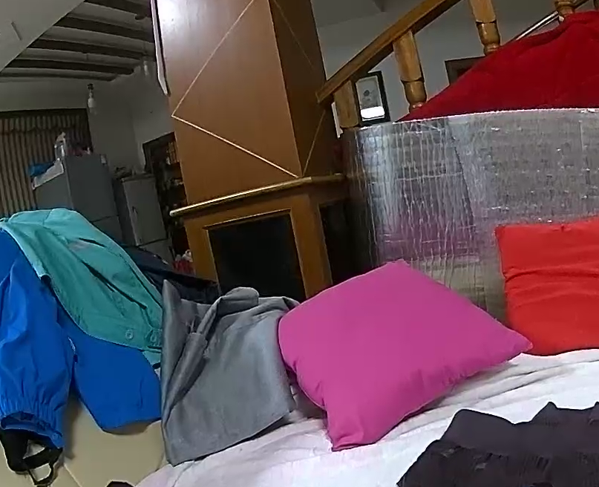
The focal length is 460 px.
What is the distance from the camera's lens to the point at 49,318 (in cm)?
66.0

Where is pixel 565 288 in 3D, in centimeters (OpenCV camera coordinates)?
(65.2, 8.0, 98.9)

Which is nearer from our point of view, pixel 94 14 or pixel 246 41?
pixel 246 41

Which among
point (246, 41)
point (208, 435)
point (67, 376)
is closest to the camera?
point (67, 376)

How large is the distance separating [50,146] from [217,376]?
4.244 m

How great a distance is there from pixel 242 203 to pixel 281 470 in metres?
0.758

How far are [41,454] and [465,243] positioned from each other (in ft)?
3.770

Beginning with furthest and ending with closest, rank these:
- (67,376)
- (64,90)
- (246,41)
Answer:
1. (64,90)
2. (246,41)
3. (67,376)

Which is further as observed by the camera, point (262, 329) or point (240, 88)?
point (240, 88)

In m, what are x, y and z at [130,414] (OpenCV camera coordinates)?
(-0.298, 0.280, 0.708)

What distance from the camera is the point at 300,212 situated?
119.4 centimetres

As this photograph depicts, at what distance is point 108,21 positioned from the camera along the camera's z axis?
142.48 inches

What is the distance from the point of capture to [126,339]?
81.9cm

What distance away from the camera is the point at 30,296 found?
0.655 meters

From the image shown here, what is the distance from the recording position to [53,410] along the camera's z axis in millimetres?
566

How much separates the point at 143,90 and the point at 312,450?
5219 mm

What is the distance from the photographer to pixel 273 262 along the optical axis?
4.146 feet

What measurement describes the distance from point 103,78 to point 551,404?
5.286 m

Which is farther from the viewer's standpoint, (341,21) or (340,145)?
(341,21)

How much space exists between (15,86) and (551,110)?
14.480 ft

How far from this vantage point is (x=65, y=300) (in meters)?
0.766

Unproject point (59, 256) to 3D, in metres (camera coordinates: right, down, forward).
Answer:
(-0.472, 0.002, 0.817)

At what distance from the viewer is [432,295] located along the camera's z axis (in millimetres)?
864
